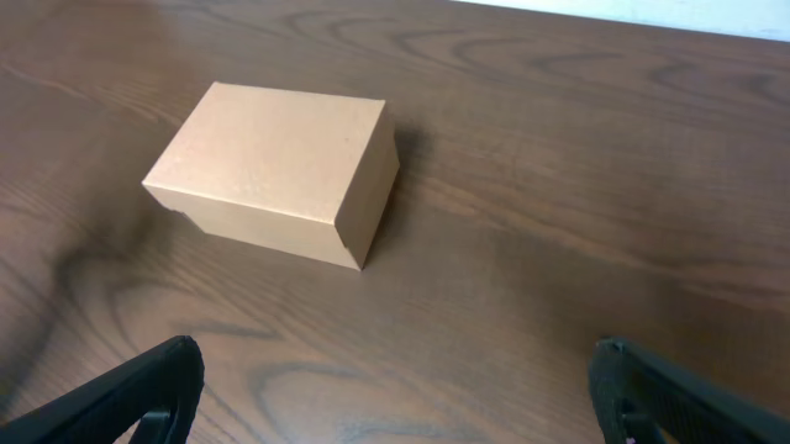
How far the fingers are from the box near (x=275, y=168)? 27.8 cm.
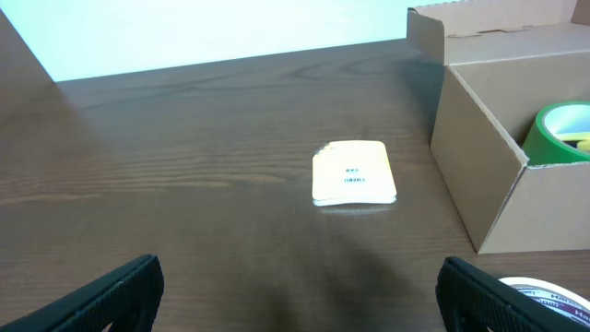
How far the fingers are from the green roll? 32.6 cm.
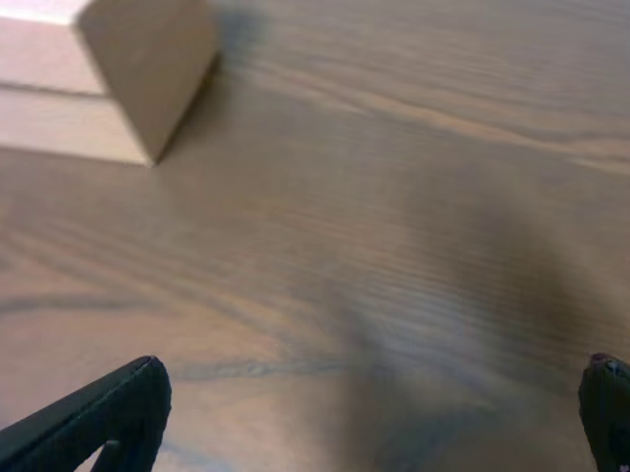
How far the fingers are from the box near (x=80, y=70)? 22.2 cm.
